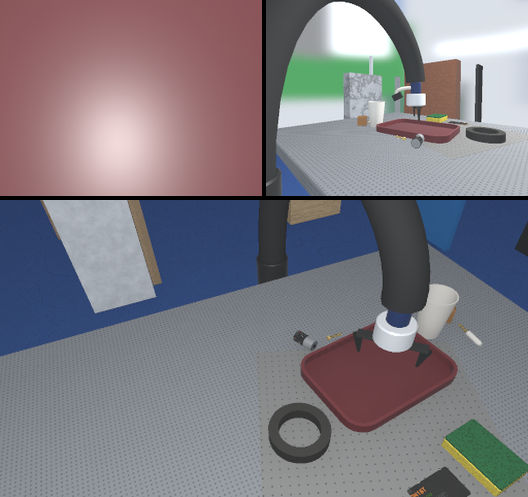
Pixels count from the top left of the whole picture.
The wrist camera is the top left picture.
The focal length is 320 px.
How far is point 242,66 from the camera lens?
0.124 meters

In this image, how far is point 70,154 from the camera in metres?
0.138

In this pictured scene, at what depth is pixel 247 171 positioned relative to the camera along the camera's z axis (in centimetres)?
14.6

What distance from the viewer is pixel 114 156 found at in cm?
14.0

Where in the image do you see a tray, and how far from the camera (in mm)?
(115, 90), 126 mm

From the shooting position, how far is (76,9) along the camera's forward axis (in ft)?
0.365

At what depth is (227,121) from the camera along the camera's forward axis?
0.441ft
